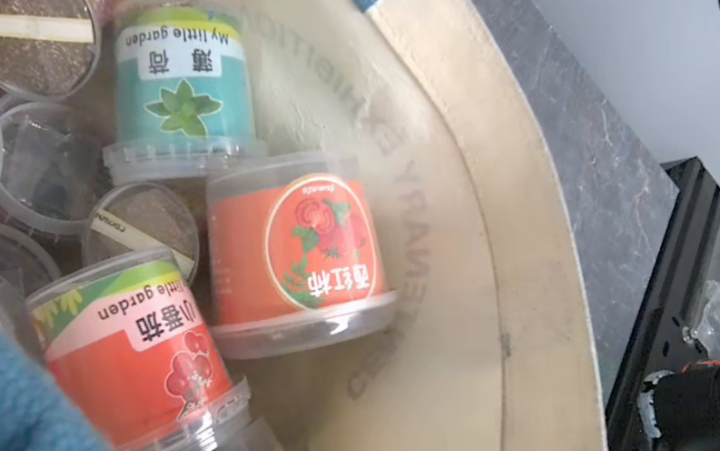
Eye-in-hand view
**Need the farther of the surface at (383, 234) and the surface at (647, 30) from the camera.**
surface at (647, 30)

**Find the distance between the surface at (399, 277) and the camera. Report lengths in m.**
0.242

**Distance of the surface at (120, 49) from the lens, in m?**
0.255

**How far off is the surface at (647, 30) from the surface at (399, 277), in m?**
0.549

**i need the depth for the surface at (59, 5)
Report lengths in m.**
0.245

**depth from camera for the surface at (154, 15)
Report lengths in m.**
0.250

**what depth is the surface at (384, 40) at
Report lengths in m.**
0.226

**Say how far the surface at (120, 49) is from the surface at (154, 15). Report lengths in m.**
0.021

